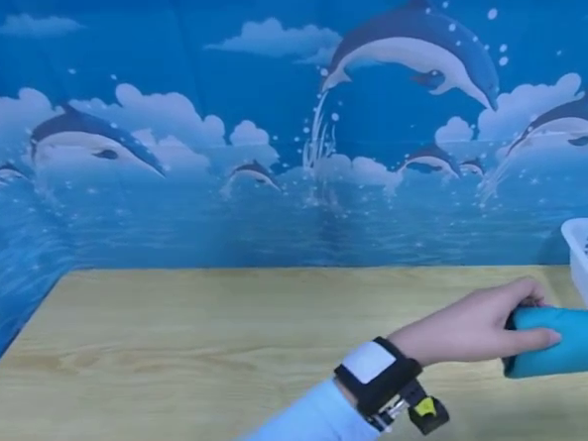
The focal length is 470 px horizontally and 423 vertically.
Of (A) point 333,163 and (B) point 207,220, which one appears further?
(B) point 207,220

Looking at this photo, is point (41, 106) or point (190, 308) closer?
point (41, 106)

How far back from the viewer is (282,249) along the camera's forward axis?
739 millimetres

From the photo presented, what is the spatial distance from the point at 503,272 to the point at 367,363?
0.45m

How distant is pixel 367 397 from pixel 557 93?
0.42m

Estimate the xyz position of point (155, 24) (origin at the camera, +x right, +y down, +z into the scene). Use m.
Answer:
(-0.131, -0.209, 0.489)

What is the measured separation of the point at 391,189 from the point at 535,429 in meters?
0.36

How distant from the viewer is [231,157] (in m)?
0.60

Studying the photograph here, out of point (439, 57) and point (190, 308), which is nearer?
point (439, 57)

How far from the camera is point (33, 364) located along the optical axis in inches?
25.34

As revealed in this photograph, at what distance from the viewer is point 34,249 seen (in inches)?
28.72

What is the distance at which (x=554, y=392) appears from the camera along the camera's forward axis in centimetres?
52.5

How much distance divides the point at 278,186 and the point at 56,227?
0.34 meters

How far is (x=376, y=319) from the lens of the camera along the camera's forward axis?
0.64 meters

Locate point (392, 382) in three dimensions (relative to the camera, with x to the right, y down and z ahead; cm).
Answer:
(7.6, 14.0, 35.4)

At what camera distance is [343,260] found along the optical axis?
0.74m

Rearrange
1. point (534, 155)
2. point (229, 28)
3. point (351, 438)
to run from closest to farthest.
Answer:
point (351, 438) < point (229, 28) < point (534, 155)

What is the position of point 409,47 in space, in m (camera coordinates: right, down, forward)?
(0.119, -0.197, 0.482)

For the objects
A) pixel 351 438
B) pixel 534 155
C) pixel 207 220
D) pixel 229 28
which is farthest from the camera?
pixel 207 220

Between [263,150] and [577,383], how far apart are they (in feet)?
1.65

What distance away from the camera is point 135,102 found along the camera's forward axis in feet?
1.84

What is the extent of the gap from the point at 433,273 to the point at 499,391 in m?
0.23

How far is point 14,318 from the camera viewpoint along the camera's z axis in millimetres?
746
